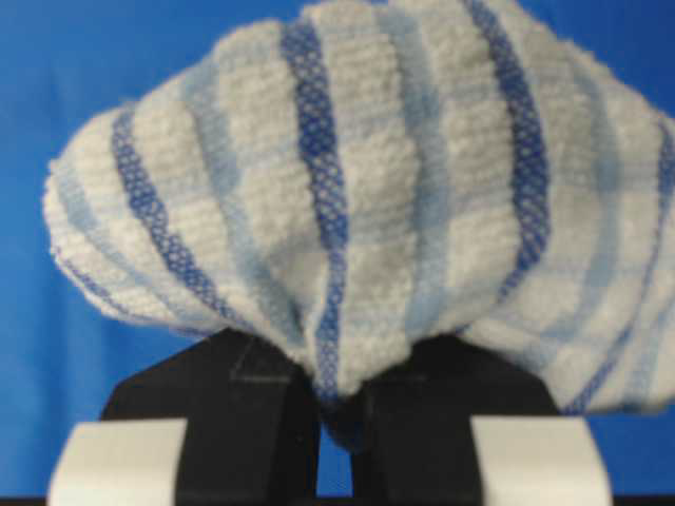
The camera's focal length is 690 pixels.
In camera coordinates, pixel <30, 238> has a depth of 34.3 cm.
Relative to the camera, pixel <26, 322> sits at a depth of 32.9 cm.
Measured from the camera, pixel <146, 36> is 39.7 cm away.
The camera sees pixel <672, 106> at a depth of 35.7 cm.
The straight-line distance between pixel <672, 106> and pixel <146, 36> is 29.2 cm.
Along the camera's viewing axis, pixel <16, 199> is 35.2 cm out.
